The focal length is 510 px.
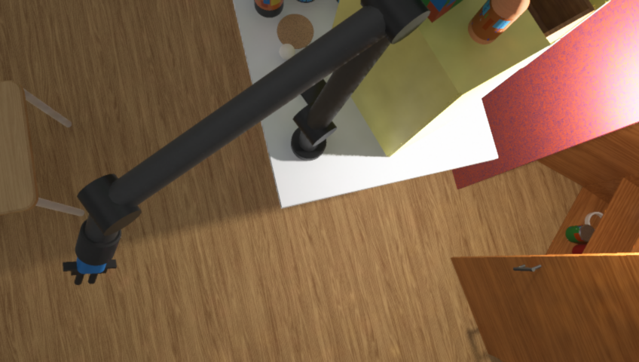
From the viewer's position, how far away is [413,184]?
2.24m

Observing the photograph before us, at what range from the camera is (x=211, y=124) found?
73.0 centimetres

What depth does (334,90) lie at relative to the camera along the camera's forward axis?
897 mm

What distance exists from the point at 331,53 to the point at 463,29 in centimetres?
26.0

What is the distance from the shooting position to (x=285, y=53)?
1.27 m

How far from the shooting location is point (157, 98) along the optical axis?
2.19 metres

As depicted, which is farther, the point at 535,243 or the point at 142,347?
the point at 535,243

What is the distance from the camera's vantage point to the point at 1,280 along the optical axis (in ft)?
6.61

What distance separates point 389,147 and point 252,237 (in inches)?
41.74

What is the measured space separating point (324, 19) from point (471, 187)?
1232 mm

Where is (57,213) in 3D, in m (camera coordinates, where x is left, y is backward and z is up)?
(1.068, -2.076, -0.131)

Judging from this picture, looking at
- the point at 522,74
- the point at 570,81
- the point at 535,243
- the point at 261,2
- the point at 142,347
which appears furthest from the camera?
the point at 535,243

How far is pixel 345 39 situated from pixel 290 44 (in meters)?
0.62

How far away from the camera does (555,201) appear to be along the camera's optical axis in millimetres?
2297

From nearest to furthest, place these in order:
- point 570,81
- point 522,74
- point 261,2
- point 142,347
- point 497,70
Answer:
point 497,70, point 261,2, point 570,81, point 522,74, point 142,347

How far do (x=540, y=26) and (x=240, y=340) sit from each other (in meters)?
1.62

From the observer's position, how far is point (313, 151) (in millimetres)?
1239

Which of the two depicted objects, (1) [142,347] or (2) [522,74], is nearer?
(2) [522,74]

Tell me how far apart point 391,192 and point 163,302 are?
41.72 inches

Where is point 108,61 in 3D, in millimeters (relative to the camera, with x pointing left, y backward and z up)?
(907, -2193, 515)

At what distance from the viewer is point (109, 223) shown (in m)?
0.76

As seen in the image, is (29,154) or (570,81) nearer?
(570,81)

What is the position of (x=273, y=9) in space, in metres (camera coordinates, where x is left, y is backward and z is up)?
(0.115, -1.278, 0.431)
